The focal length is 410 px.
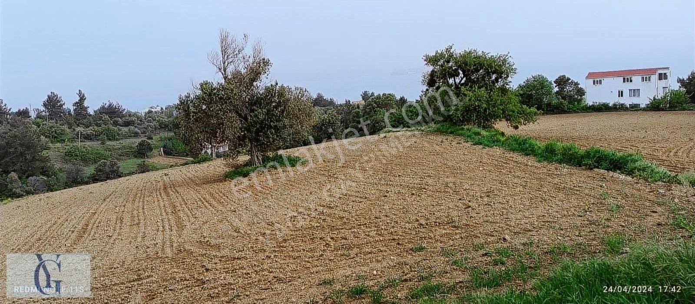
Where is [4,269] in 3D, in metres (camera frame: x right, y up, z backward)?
(-4.55, -1.55, -5.47)

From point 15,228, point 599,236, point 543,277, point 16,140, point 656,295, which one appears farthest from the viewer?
point 16,140

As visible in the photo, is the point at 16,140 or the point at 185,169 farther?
the point at 16,140

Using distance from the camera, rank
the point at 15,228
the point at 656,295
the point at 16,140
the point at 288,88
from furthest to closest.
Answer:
the point at 16,140, the point at 288,88, the point at 15,228, the point at 656,295

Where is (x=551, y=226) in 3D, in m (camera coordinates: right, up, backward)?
(2.27, -0.83, -4.59)

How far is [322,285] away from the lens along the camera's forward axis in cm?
375

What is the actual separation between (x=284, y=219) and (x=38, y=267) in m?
3.31

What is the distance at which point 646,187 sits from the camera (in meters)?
6.16

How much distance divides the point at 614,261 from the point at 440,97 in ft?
48.2

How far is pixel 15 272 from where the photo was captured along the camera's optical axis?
17.4ft

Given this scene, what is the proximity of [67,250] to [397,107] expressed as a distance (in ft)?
69.9

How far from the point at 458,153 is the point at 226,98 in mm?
6212

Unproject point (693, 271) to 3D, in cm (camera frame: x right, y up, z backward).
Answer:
(199, -69, -238)

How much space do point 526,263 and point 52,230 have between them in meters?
7.82

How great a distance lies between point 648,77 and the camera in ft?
147

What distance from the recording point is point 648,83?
44781 mm

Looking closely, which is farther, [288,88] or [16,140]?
[16,140]

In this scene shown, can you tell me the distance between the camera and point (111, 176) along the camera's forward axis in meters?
19.1

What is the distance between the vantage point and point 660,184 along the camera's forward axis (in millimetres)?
6316

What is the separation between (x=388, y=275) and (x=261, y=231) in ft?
8.88

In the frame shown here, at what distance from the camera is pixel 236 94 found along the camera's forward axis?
34.5 ft

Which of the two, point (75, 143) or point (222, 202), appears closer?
point (222, 202)

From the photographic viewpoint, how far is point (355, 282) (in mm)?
3682
